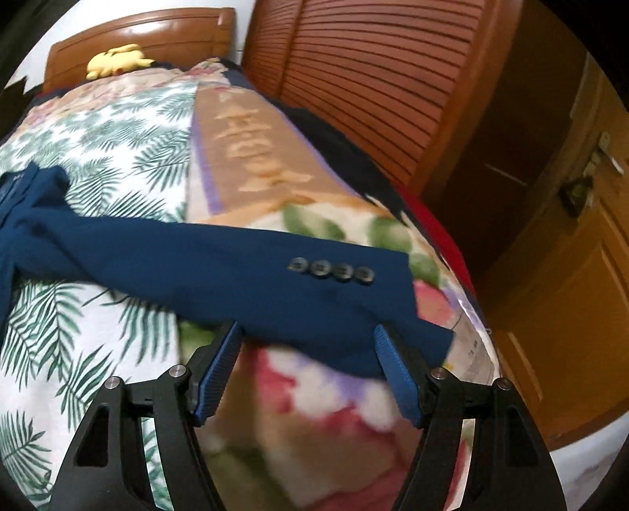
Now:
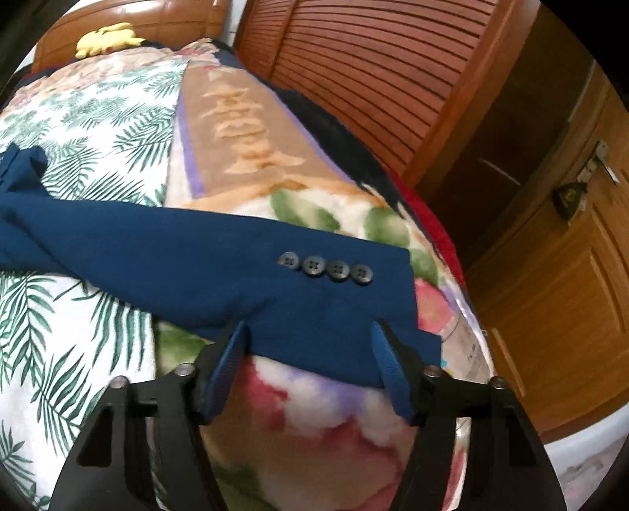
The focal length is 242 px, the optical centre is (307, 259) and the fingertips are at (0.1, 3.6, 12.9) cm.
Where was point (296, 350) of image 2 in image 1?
[304, 343]
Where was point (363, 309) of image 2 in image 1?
[366, 306]
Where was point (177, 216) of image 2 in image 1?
[195, 230]
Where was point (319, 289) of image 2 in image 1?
[325, 289]
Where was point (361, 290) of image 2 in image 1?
[364, 288]
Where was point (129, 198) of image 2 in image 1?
[152, 215]
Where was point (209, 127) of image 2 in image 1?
[223, 148]
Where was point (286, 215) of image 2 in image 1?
[296, 227]
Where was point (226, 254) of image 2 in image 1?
[242, 261]
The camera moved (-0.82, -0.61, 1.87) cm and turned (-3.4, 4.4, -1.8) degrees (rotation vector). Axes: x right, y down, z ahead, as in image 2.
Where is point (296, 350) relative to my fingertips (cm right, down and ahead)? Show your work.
In image 1: (304, 343)
Lens distortion: small
With the camera's turn undone = (304, 343) rotated by (3.4, -4.4, 1.8) degrees = (283, 327)
Shift in y = 327 - 350 = -23 px
Pixels from centre = 327 - 259 = 68 px
Depth = (focal length * move down - pixels from centre * move ahead) / shift = (242 * (-0.61) - 68 * 1.87) / (-23) = (-147.62 - 127.16) / (-23) = -274.78 / (-23) = 11.9 cm
Right of the camera: about -0.6 cm
Down from the camera: about 4.7 cm
From the fingertips = (right, down, depth) - fingertips = (-0.6, 4.7, 11.9) - (0.1, 3.6, 12.9) = (-0.7, 1.1, -1.0) cm
Between the fingers? yes
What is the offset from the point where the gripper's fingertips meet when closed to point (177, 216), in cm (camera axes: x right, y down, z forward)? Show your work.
In image 1: (195, 230)
Lens distortion: too large to triangulate
Estimated depth: about 14.0 cm
Right of the camera: about -8.5 cm
Down from the camera: about -2.8 cm
From the fingertips = (right, down, depth) - fingertips = (-8.5, -2.8, 14.0) - (0.1, 3.6, 12.9) = (-8.6, -6.4, 1.1) cm
Between the fingers? no
